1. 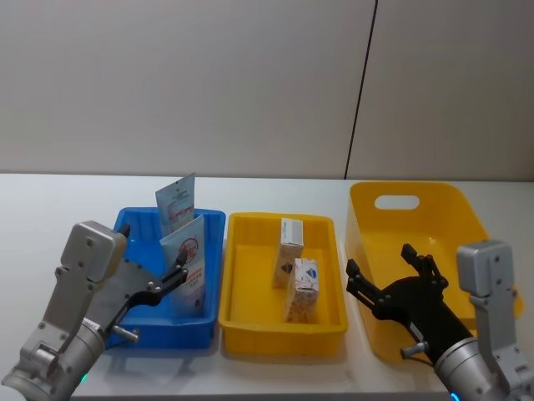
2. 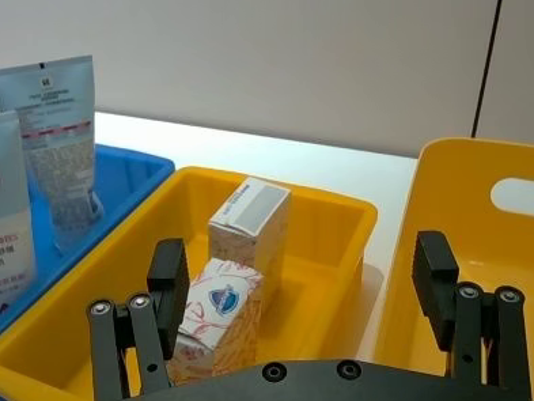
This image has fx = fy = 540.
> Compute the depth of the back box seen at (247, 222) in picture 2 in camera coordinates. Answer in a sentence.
The range from the camera to the back box seen at (247, 222) in picture 2 is 12.9 inches.
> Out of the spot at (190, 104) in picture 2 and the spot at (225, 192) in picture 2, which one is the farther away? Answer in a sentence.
Ranking the spot at (190, 104) in picture 2 and the spot at (225, 192) in picture 2 by depth, the farther comes out as the spot at (190, 104) in picture 2.
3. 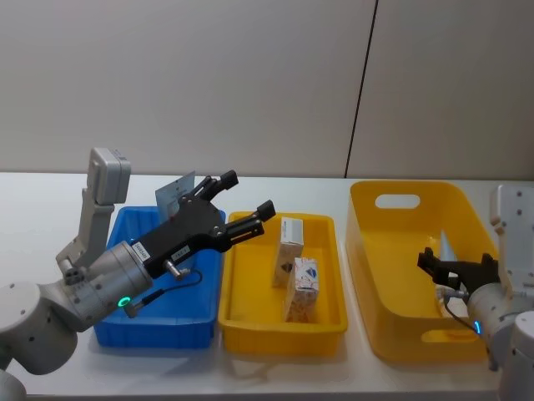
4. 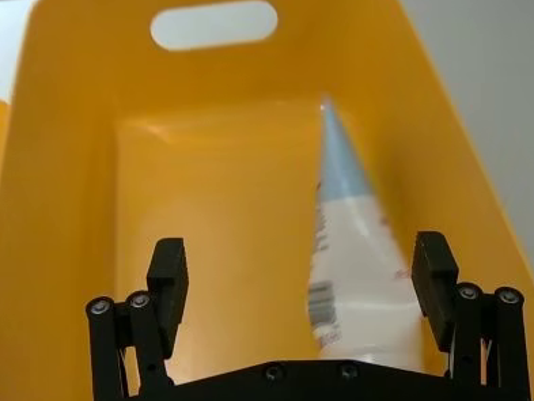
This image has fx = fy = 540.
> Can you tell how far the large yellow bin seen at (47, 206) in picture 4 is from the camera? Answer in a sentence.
The large yellow bin seen at (47, 206) in picture 4 has a depth from the camera of 10.2 inches.
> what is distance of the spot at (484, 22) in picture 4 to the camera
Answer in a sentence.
In camera coordinates, the spot at (484, 22) in picture 4 has a depth of 17.5 inches.
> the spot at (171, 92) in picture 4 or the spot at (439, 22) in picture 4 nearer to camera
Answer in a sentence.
Comparing the spot at (171, 92) in picture 4 and the spot at (439, 22) in picture 4, the smaller distance from the camera belongs to the spot at (171, 92) in picture 4.
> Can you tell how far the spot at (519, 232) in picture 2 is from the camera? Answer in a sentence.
In camera coordinates, the spot at (519, 232) in picture 2 has a depth of 17.2 inches.
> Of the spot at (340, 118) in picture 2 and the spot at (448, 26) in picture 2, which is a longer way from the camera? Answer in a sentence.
Between the spot at (448, 26) in picture 2 and the spot at (340, 118) in picture 2, the one that lies farther from the camera is the spot at (340, 118) in picture 2.
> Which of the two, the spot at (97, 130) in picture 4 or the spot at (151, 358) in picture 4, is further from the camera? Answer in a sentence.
When the spot at (97, 130) in picture 4 and the spot at (151, 358) in picture 4 are compared by camera distance, the farther is the spot at (97, 130) in picture 4.
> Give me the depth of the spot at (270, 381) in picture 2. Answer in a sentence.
The spot at (270, 381) in picture 2 appears at a camera distance of 4.8 inches.
